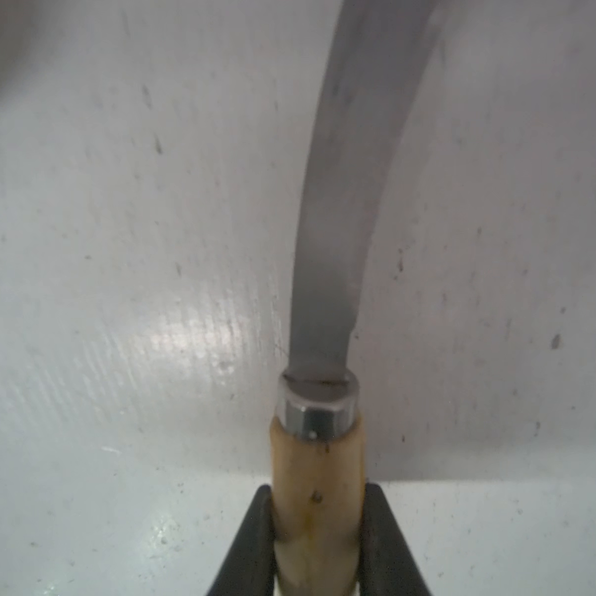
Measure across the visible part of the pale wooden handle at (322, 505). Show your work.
Physical size ≈ 1.9 cm
Edge pixels: (273, 507), (362, 505)
Apparent size = √((362 − 273)² + (507 − 505)²) = 89 px
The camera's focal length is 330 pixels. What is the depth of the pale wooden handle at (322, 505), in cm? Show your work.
Distance from the camera = focal length × physical size / apparent size = 330 × 1.9 / 89 = 7.0 cm
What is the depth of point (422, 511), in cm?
10.2
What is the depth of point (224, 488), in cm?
10.3
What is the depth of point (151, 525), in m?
0.111
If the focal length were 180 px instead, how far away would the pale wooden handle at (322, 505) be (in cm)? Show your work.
Distance from the camera = focal length × physical size / apparent size = 180 × 1.9 / 89 = 3.8 cm
